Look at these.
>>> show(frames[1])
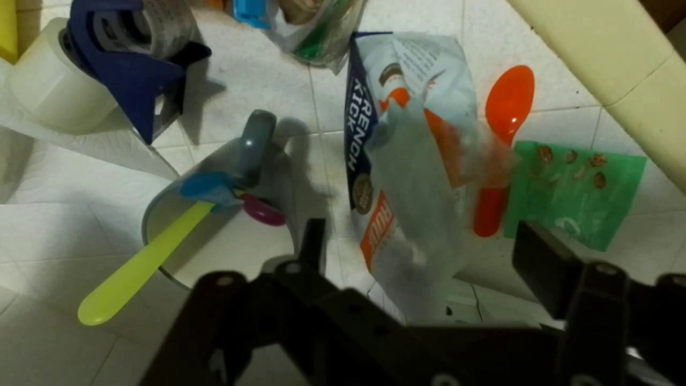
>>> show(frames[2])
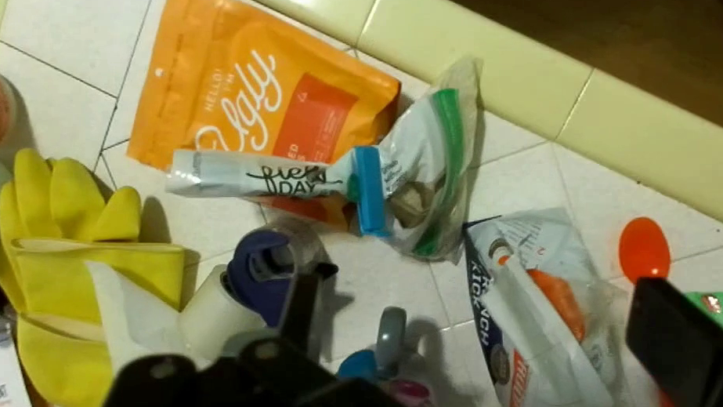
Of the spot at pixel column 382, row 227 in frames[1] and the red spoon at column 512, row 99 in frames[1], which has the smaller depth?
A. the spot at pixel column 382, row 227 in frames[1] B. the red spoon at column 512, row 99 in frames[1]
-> A
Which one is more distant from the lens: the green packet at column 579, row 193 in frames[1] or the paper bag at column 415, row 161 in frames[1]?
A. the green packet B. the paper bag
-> A
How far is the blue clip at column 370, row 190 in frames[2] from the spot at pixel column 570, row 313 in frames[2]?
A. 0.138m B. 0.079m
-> A
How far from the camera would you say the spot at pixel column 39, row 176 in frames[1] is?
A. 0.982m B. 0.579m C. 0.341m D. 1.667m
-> C
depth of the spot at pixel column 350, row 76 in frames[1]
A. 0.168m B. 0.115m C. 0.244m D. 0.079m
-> C
